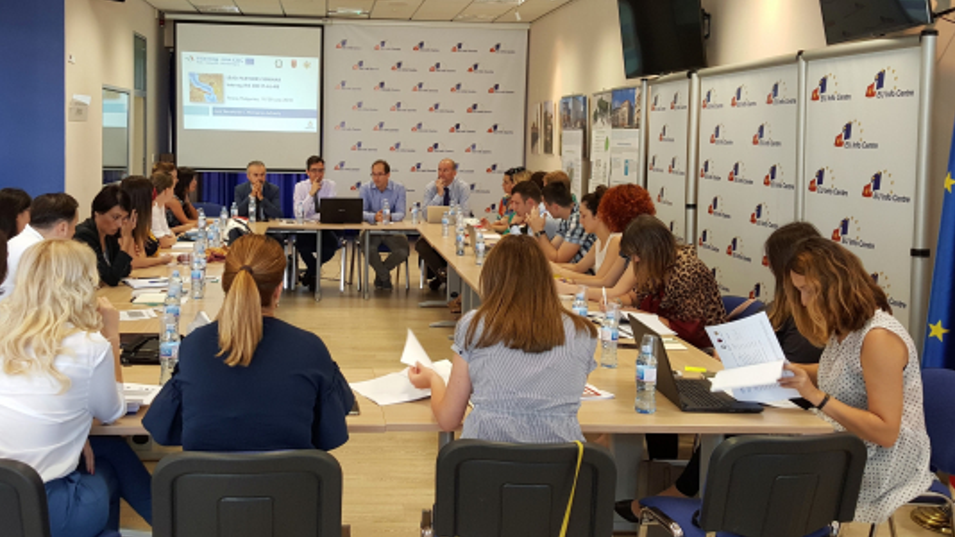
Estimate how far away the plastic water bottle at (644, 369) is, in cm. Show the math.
Edge pixels: (648, 334), (646, 413)
Actual span ≈ 25.1 cm
Span in pixels = √((648 − 646)² + (413 − 334)²) = 79 px
Focal length ≈ 850 px
Distance = focal length × actual span ÷ span in pixels = 850 × 25.1 ÷ 79 = 270.1 cm
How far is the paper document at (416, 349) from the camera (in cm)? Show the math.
Edge pixels: (409, 328), (409, 365)
Actual span ≈ 12.9 cm
Span in pixels = 365 − 328 = 37 px
Distance = focal length × actual span ÷ span in pixels = 850 × 12.9 ÷ 37 = 296.4 cm
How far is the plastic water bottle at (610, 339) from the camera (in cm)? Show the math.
Edge pixels: (611, 302), (607, 367)
Actual span ≈ 24.9 cm
Span in pixels = √((611 − 607)² + (367 − 302)²) = 65 px
Distance = focal length × actual span ÷ span in pixels = 850 × 24.9 ÷ 65 = 325.6 cm
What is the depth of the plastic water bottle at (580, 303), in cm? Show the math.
Edge pixels: (581, 286), (581, 316)
Actual span ≈ 13.6 cm
Span in pixels = 316 − 286 = 30 px
Distance = focal length × actual span ÷ span in pixels = 850 × 13.6 ÷ 30 = 385.3 cm
